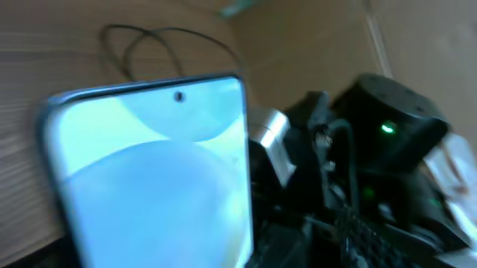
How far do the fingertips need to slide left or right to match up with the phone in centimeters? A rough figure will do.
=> Left: 3 cm.
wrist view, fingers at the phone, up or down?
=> Up.
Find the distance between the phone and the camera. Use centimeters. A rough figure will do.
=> 7 cm.
